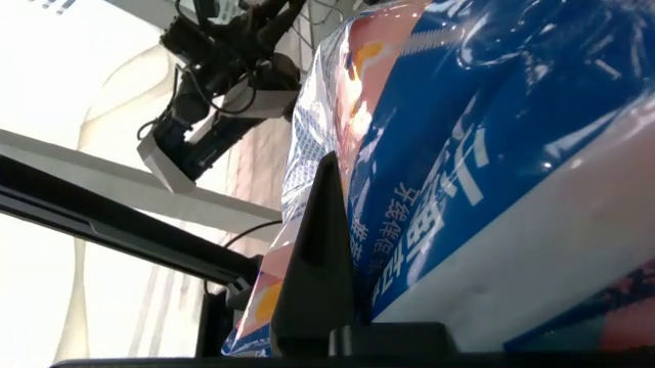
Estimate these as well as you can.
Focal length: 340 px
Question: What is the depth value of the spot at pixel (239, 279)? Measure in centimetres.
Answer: 39 cm or so.

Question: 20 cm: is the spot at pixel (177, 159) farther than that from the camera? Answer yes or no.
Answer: Yes.

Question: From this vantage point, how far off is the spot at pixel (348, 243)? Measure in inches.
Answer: Around 3 in.

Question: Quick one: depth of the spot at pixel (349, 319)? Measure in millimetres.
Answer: Roughly 68 mm.

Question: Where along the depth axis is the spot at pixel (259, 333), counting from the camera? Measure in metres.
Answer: I'd estimate 0.10 m.

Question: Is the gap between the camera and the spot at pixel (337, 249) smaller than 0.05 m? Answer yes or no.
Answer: No.

